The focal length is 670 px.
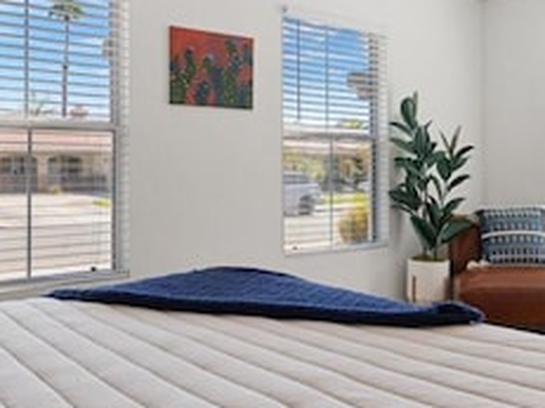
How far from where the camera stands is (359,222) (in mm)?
4717

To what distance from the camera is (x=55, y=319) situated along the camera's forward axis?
206 centimetres

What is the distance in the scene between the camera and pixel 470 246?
4.76 metres

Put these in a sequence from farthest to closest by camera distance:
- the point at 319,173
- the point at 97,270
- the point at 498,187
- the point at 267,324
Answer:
1. the point at 498,187
2. the point at 319,173
3. the point at 97,270
4. the point at 267,324

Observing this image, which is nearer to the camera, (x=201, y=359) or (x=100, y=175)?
(x=201, y=359)

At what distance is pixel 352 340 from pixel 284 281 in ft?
2.41

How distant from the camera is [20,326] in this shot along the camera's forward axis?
77.7 inches

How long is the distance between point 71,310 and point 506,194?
3966 millimetres

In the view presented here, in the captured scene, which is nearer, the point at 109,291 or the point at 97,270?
the point at 109,291

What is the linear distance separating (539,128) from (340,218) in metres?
1.75

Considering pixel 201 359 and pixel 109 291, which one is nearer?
pixel 201 359

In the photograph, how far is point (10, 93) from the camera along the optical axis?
3.31 metres

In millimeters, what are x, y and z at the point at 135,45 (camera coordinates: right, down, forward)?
(-712, -839, 3602)

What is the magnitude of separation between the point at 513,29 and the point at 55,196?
12.0ft

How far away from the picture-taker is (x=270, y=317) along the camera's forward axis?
6.74 feet

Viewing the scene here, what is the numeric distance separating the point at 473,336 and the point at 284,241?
250cm

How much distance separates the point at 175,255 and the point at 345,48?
6.18 ft

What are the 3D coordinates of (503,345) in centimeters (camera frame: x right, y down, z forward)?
(58, 35, 166)

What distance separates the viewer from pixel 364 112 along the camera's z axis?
470cm

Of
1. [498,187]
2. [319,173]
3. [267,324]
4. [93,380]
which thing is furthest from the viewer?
[498,187]

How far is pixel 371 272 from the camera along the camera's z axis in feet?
15.4

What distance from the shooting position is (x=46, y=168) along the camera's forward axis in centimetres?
344

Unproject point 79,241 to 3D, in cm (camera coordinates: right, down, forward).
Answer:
(-98, 19, 354)
